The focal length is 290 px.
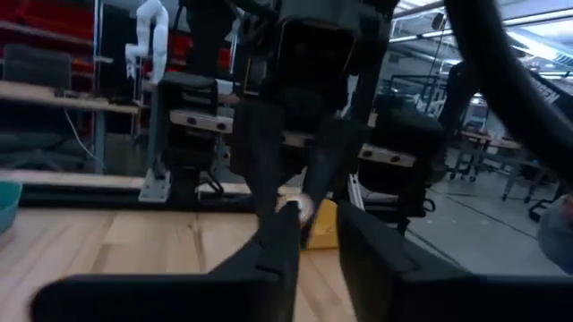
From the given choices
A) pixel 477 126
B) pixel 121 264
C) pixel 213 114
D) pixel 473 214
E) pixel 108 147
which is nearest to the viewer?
pixel 213 114

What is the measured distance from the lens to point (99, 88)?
2.818 meters

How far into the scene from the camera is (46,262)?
0.372 meters

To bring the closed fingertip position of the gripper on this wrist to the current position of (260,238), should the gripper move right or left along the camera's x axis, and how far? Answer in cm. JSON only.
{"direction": "left", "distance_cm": 1.7}

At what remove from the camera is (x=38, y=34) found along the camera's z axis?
8.749 ft

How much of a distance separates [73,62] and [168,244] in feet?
10.361

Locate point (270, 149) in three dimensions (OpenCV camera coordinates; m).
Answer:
(-0.010, -0.008, 0.166)

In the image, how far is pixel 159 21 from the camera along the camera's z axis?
7.524ft

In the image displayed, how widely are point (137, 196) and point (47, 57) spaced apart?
2845 millimetres

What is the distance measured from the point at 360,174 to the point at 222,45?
1.285 ft

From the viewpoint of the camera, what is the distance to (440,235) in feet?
9.593

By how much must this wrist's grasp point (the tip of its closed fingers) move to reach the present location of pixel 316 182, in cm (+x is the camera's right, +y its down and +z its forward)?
(0.5, -0.9, 4.7)

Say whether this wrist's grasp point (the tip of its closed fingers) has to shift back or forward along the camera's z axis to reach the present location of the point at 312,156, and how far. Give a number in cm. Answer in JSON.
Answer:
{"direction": "forward", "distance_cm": 6.0}

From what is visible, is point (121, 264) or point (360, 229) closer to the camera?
point (360, 229)

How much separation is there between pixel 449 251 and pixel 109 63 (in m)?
3.742

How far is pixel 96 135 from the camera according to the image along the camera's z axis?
2505 millimetres

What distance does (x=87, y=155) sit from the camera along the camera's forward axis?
8.884 ft

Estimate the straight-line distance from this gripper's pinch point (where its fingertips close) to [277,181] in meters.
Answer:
0.048

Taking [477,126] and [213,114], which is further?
[477,126]

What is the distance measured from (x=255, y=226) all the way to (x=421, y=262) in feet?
1.760

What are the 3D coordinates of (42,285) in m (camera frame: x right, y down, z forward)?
(-0.291, 0.145, 0.339)

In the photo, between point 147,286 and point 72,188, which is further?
point 72,188

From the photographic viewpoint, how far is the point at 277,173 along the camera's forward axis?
0.157 meters

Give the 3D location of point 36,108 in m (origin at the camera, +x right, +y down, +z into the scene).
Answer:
(-2.195, -0.479, 2.495)

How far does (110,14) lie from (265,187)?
3674 millimetres

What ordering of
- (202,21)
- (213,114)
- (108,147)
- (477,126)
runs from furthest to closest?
1. (477,126)
2. (108,147)
3. (202,21)
4. (213,114)

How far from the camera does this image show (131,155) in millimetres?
3325
